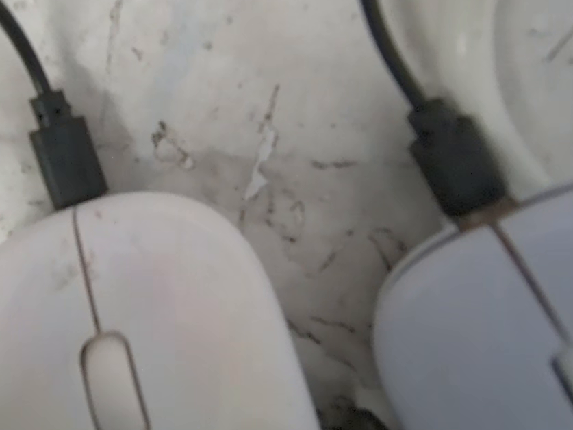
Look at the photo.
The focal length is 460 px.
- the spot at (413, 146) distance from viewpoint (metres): 0.09
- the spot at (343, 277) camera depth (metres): 0.10
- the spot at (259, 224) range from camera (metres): 0.09
